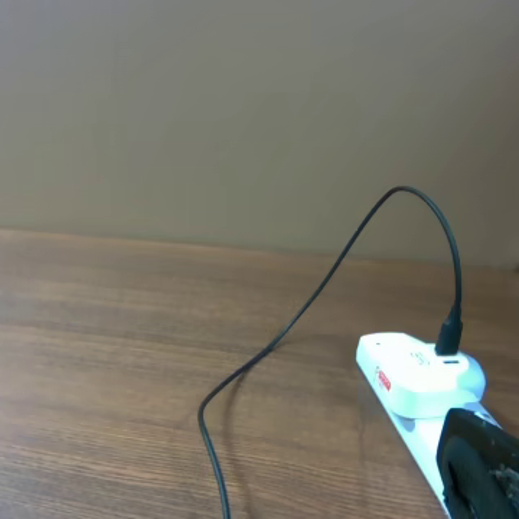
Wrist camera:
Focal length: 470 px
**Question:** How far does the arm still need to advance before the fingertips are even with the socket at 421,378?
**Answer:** 17.8 centimetres

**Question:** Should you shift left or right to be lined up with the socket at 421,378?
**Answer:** Right

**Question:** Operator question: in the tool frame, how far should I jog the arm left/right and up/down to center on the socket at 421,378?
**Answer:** 13.6 centimetres to the right; 13.0 centimetres down

